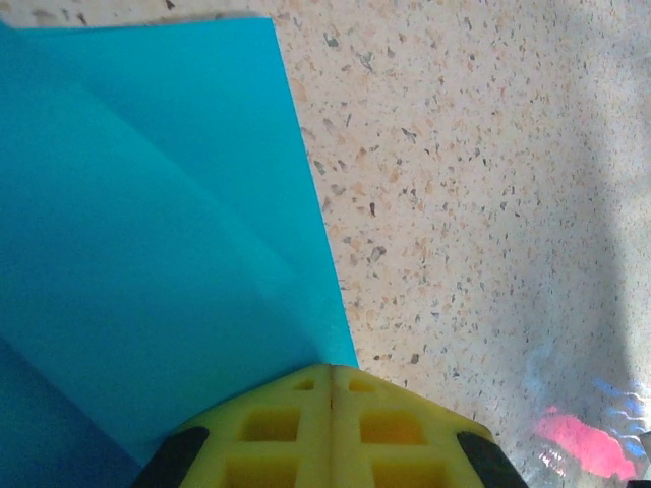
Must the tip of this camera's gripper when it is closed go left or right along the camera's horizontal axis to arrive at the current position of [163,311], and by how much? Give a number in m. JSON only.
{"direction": "left", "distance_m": 0.029}

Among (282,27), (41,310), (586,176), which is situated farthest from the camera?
(586,176)

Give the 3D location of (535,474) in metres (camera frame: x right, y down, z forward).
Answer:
(0.096, 0.106, 0.179)

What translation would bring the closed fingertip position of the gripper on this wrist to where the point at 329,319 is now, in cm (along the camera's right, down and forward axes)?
(0.0, -1.6, 0.1)

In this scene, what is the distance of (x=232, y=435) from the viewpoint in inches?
2.48

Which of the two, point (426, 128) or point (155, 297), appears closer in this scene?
point (155, 297)

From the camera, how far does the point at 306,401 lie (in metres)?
0.073

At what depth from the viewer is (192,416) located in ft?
0.235

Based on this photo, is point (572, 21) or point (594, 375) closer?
point (572, 21)

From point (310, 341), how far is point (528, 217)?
0.121 meters

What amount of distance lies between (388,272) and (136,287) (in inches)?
2.61

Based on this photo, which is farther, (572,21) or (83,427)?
(572,21)

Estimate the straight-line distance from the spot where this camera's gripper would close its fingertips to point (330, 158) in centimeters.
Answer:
5.5

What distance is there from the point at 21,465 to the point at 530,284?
0.173 m

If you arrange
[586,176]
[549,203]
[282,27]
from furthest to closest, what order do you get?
[586,176] → [549,203] → [282,27]

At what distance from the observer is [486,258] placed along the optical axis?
5.67 inches

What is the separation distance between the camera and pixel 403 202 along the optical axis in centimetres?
11.3

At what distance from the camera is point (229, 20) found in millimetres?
77

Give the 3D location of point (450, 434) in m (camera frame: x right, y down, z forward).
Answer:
(0.020, 0.030, 0.062)

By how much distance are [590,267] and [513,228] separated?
9.5 centimetres

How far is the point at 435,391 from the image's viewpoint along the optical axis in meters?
0.127

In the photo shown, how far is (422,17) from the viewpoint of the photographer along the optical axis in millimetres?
116

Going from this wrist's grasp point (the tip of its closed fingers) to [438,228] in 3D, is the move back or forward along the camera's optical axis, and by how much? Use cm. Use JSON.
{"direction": "forward", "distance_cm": 3.1}

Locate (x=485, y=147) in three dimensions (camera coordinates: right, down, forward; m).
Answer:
(0.057, -0.034, 0.141)

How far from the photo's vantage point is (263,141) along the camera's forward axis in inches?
3.19

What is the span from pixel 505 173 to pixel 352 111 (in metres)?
0.080
